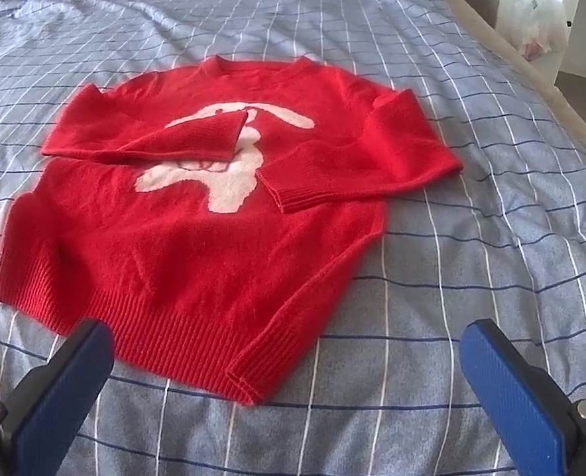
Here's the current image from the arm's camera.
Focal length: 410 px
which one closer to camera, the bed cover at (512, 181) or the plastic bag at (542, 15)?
the bed cover
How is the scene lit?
Soft, fairly even light
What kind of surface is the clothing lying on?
A bed with a blue checked cover
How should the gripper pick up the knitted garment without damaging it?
Pinch a thick fold of the fabric gently and lift slowly so the knit doesn't snag or stretch.
